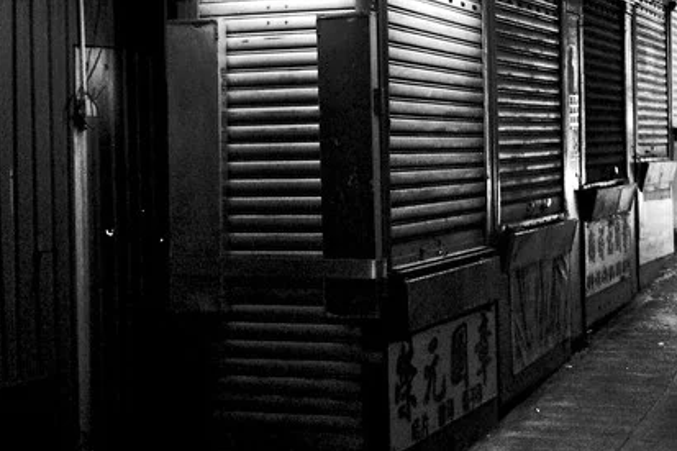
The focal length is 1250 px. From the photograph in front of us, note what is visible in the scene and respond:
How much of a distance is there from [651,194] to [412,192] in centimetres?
832

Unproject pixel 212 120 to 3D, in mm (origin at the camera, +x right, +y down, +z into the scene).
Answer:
(-834, -697, 8291)

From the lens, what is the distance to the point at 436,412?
8742 millimetres

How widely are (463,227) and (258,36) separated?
2.27m

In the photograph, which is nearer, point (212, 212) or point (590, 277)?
point (212, 212)

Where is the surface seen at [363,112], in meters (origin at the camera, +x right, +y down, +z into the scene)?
(0.16, -0.72, 7.87)

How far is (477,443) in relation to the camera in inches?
375

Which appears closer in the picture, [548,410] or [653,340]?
[548,410]

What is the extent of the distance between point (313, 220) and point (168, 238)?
1.12 m

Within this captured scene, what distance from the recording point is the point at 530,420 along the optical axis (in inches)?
400

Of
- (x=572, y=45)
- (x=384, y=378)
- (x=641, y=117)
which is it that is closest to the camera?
(x=384, y=378)

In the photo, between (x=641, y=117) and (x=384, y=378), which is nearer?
(x=384, y=378)

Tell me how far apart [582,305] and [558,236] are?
163 cm

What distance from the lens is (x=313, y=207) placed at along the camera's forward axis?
816cm

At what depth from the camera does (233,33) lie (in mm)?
8231

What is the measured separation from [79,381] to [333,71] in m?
2.57

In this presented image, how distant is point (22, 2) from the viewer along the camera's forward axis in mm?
7555

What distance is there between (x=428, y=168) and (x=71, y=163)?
245cm

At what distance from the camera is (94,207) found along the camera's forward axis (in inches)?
324

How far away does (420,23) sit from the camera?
8559 mm

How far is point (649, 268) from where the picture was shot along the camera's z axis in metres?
16.3

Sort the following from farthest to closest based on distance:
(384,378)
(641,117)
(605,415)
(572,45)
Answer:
(641,117)
(572,45)
(605,415)
(384,378)

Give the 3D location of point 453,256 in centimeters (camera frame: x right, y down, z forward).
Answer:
(84, 23, 912)
